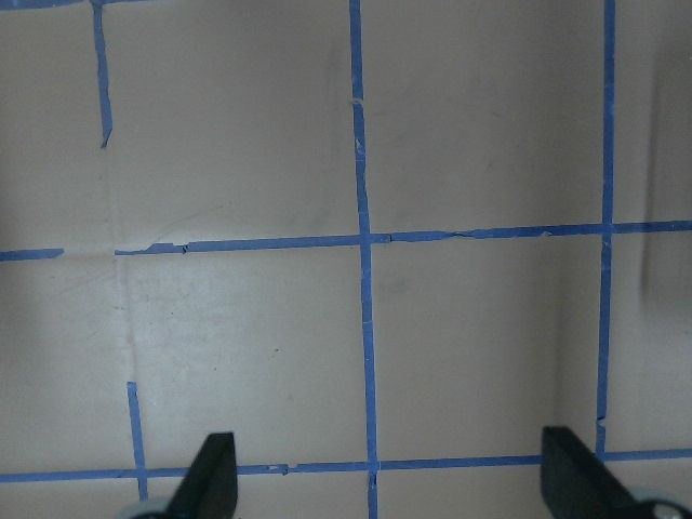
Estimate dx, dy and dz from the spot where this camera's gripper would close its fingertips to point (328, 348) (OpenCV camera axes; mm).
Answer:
(-32, 33, 352)

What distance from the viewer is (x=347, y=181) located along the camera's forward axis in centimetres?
48.9

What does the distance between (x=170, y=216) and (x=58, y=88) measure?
0.525 ft

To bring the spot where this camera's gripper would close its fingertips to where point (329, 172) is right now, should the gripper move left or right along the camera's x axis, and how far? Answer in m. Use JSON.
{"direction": "left", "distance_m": 0.030}

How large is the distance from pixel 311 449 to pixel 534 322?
0.865 ft

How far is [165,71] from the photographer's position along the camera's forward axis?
1.565 feet

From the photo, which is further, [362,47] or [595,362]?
[595,362]

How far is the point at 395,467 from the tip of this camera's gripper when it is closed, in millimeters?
404

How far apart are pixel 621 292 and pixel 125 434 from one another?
1.731 feet

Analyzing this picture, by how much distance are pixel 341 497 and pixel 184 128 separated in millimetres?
411

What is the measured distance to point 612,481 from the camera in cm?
11.4

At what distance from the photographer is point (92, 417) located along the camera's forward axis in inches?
20.69

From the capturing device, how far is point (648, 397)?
1.684 feet

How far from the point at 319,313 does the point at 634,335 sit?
0.317 metres

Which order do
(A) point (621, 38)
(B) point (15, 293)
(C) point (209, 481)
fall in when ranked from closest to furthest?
(C) point (209, 481) < (A) point (621, 38) < (B) point (15, 293)

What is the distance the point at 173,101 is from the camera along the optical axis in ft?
1.577

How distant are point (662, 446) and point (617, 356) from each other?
0.364 feet

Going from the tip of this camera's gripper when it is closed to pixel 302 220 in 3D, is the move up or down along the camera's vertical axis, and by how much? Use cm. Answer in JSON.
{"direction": "up", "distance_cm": 9.7}

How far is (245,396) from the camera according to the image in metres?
0.520

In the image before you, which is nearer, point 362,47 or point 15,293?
point 362,47

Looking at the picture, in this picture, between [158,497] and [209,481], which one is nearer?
[209,481]

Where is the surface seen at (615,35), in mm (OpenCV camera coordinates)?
(249, -209, 467)

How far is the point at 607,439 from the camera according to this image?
20.48 inches

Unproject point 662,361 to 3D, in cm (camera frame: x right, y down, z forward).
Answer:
(31.8, 10.4, 50.8)

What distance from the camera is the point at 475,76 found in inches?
18.64

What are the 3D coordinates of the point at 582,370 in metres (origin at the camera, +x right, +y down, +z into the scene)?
(0.238, 0.113, 0.511)

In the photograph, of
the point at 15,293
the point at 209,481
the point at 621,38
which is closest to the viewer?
the point at 209,481
